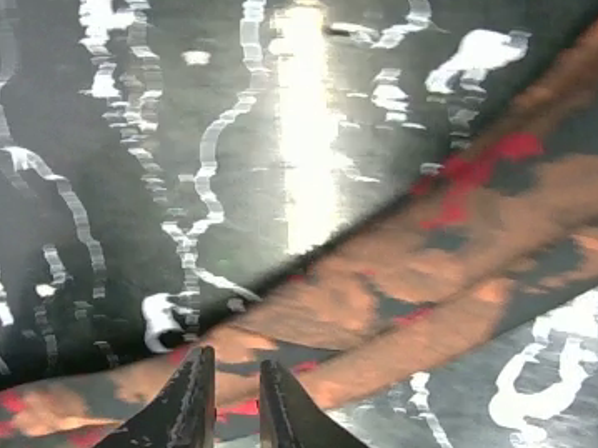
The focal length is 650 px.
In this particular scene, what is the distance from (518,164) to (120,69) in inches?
4.92

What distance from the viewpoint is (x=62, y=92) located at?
0.223 meters

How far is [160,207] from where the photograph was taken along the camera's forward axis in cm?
22.8

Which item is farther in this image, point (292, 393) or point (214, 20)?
point (214, 20)

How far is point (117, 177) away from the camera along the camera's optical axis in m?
0.229

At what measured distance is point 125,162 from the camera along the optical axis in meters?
0.226

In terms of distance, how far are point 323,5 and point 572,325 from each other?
115 millimetres

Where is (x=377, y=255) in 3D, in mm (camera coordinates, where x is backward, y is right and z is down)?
(-198, 23, 10)

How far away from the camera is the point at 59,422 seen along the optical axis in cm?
27.5

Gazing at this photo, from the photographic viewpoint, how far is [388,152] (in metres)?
0.192

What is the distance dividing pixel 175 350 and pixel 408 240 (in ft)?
0.360

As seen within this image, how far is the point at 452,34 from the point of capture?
17.5cm

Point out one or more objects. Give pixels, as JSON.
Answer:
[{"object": "tie", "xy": [500, 209]}]

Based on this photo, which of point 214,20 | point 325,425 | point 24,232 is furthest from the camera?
point 24,232

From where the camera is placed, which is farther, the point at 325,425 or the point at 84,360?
the point at 84,360

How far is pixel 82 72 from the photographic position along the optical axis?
0.218 meters

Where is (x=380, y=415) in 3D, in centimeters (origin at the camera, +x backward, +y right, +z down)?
(-23.0, 2.9, 6.8)
